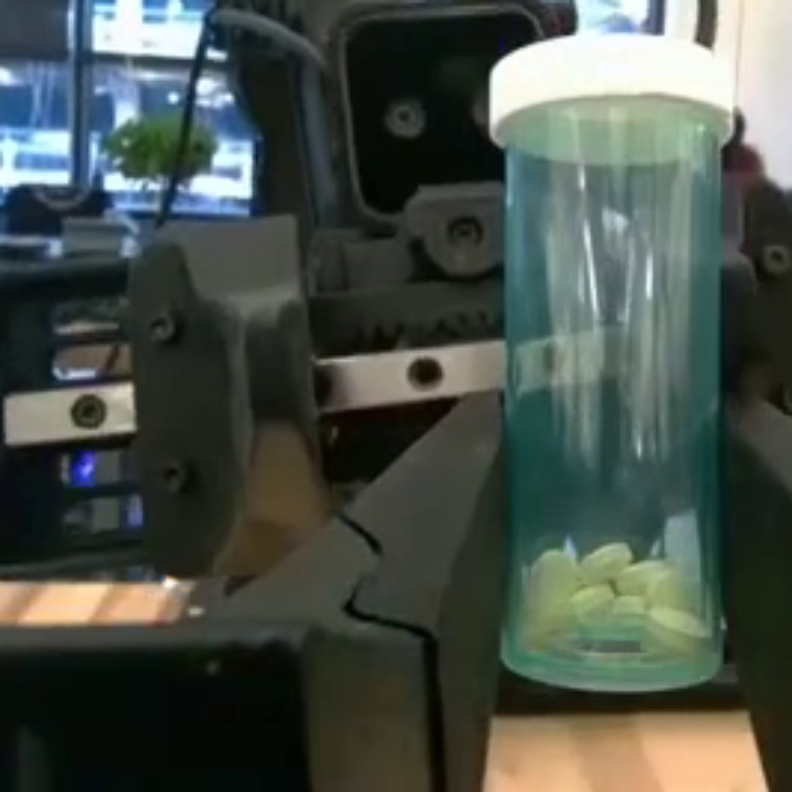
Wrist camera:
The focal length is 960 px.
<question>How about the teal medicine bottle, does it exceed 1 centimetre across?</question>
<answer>yes</answer>
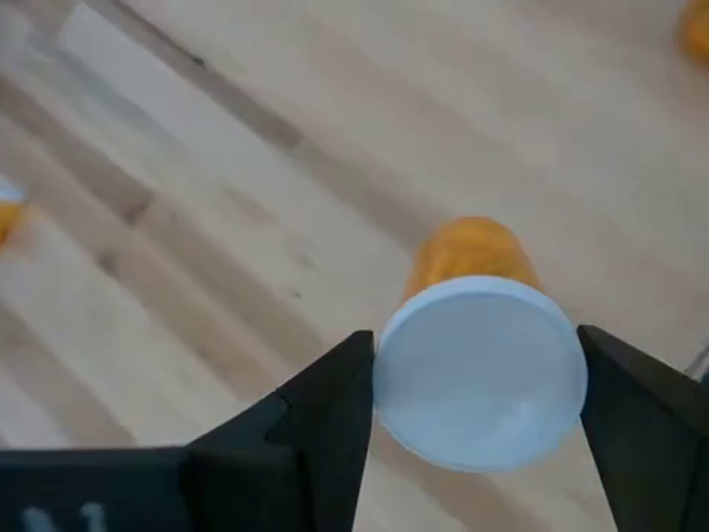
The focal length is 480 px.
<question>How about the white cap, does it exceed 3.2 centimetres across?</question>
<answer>yes</answer>
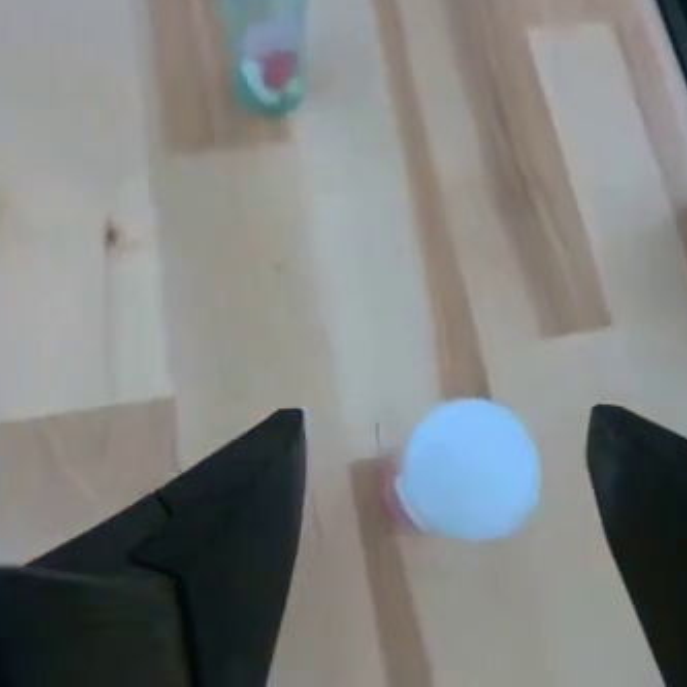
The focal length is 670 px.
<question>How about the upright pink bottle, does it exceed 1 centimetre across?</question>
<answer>yes</answer>
